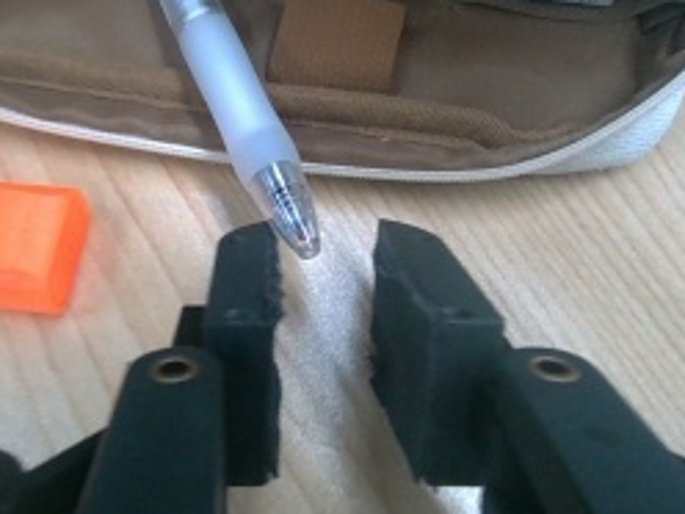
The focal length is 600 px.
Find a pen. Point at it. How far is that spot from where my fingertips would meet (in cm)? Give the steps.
Where the fingertips would meet: pixel (319, 272), depth ≈ 11.2 cm
Pen: pixel (263, 153), depth ≈ 9.4 cm
Ahead = object depth − fingertip depth = 9.4 − 11.2 = -1.8 cm
Right of the fingertips ≈ -1.0 cm
Down from the fingertips ≈ -1.9 cm
Distance = √(ahead² + right² + down²) = √((-1.8)² + (-1.0)² + (-1.9)²) = 2.8 cm
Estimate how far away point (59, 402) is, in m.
0.107
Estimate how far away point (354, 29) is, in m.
0.124
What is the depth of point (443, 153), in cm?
11.6
